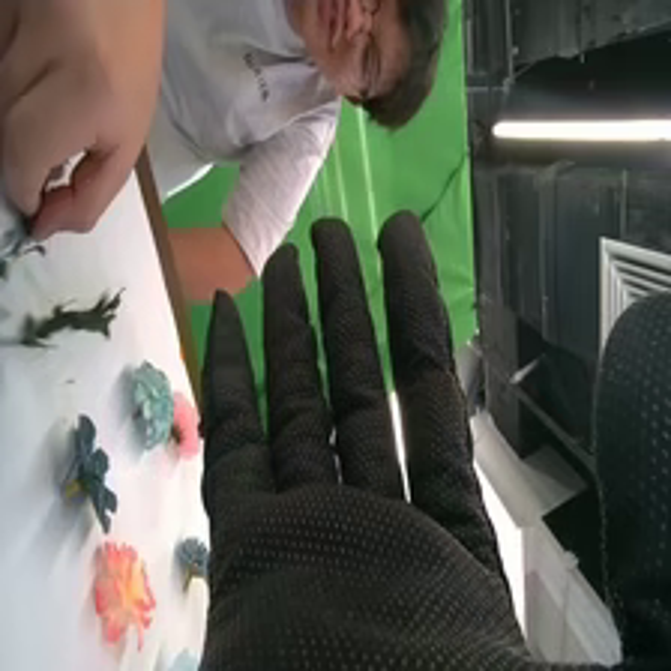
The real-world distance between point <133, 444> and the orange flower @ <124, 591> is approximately 87 millimetres.
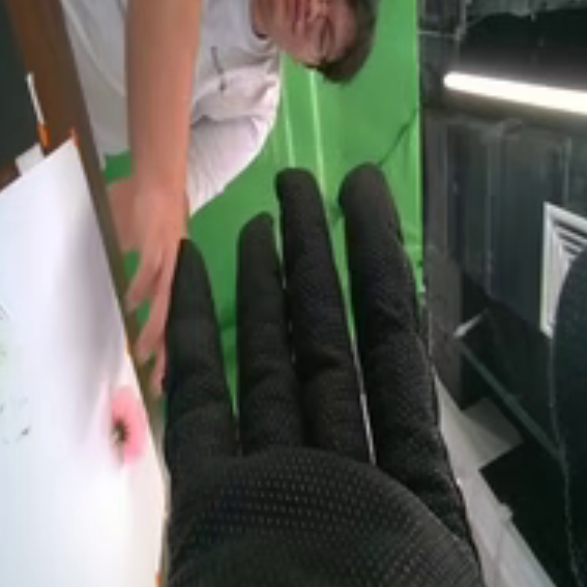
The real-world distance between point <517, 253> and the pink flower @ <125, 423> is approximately 2345 millimetres.
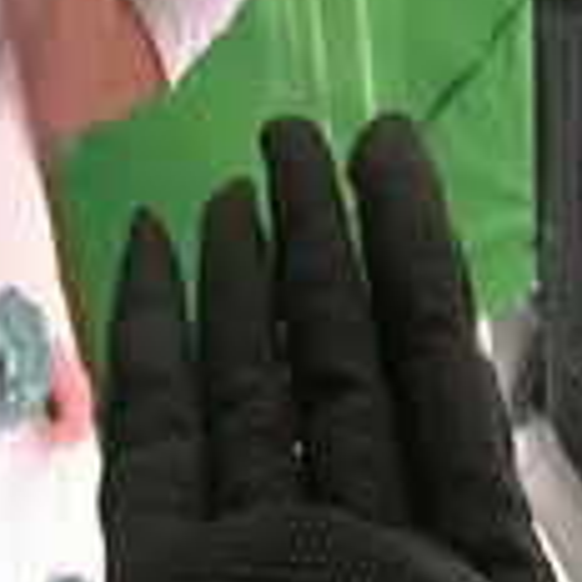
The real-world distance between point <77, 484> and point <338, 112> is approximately 1154 millimetres.
